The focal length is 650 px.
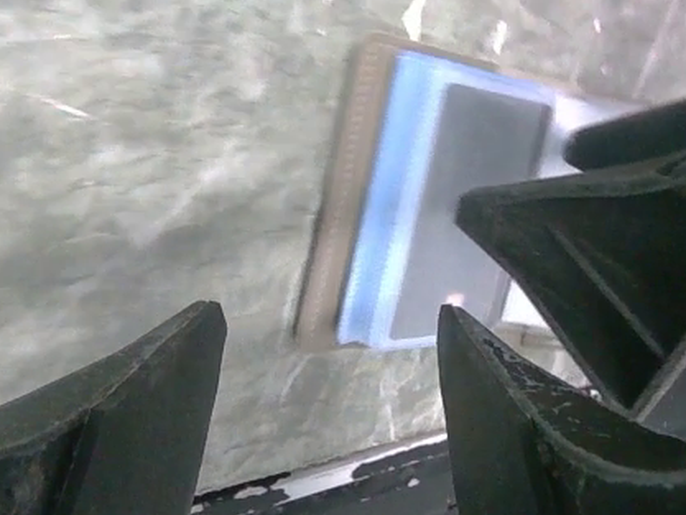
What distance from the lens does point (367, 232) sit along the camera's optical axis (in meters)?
0.22

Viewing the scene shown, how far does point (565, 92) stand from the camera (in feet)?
0.79

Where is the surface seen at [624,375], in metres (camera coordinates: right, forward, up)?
(0.073, 0.165, -0.031)

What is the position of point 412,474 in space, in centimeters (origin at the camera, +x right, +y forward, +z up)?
(2.9, 26.8, -9.0)

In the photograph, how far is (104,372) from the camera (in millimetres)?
102

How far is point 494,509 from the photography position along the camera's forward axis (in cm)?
9.6

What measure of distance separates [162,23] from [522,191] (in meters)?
0.10

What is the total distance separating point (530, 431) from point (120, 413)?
55mm

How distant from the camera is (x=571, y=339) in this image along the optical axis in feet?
0.57

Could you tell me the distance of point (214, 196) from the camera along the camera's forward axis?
187 millimetres

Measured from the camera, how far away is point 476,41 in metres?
0.21

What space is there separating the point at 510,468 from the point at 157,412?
0.06 m

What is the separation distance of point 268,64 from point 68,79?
0.176ft

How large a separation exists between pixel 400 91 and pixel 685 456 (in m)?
0.16

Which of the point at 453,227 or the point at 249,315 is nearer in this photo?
the point at 249,315

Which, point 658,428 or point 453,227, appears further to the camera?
point 658,428

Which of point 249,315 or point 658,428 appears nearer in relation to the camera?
point 249,315

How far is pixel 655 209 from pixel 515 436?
0.09 meters

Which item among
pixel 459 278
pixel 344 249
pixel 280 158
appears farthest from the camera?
pixel 459 278

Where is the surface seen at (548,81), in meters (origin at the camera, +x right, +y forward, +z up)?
(0.077, 0.236, 0.066)

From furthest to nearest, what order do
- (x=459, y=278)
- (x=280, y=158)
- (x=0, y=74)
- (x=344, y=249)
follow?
(x=459, y=278) → (x=344, y=249) → (x=280, y=158) → (x=0, y=74)

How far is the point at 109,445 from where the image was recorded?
86 mm

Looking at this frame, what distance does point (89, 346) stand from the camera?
0.18 m
